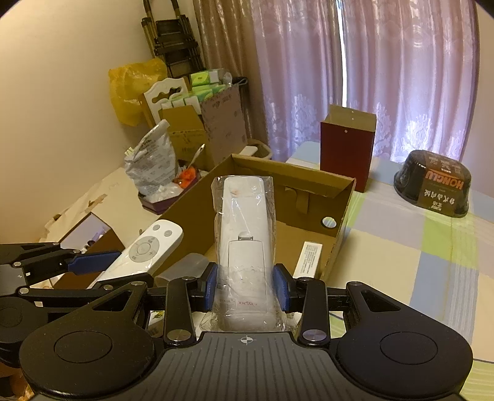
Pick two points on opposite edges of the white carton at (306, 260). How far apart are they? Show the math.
True size ≈ 2.7 cm
Edge pixels: (298, 259), (319, 263)
Apparent size = √((319 − 298)² + (263 − 259)²) = 21 px
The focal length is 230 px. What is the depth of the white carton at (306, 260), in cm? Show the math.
Depth = focal length × true size ÷ apparent size = 230 × 2.7 ÷ 21 = 29.6 cm
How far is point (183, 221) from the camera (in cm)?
33.0
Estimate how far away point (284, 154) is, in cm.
173.7
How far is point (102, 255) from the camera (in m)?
0.177
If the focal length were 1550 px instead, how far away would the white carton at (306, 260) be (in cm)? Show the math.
Depth = focal length × true size ÷ apparent size = 1550 × 2.7 ÷ 21 = 199.3 cm
